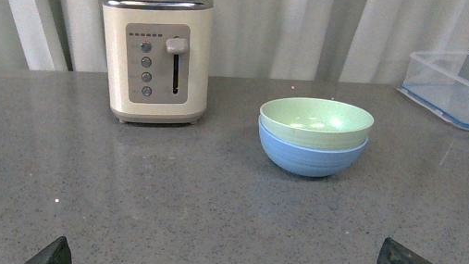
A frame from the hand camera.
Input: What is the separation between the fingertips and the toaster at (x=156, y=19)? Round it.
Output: 44 centimeters
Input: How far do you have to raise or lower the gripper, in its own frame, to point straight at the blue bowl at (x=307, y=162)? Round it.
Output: down 13 centimeters
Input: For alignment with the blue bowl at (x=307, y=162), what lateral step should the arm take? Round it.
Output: right 13 centimeters
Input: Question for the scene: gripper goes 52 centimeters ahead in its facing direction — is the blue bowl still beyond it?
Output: no
